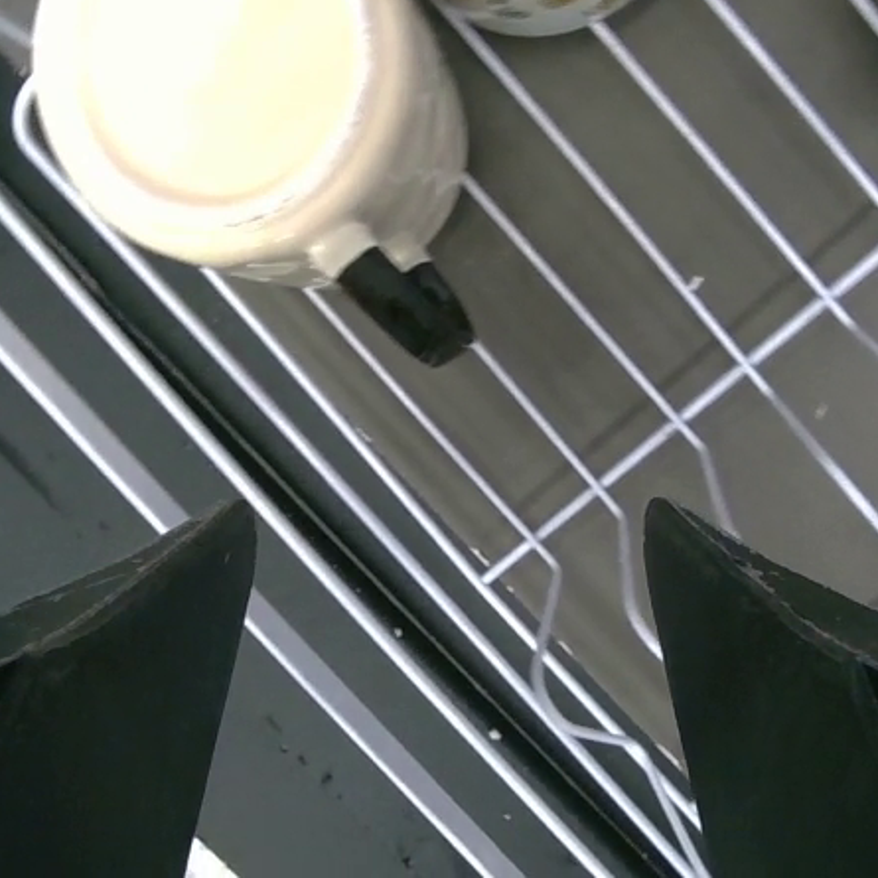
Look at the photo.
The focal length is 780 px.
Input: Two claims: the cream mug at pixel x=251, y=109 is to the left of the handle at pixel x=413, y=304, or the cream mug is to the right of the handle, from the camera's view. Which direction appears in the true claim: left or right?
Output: left
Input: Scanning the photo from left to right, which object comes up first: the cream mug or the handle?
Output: the cream mug
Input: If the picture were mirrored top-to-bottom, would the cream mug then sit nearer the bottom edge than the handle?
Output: yes
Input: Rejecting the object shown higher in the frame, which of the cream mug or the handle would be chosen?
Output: the handle
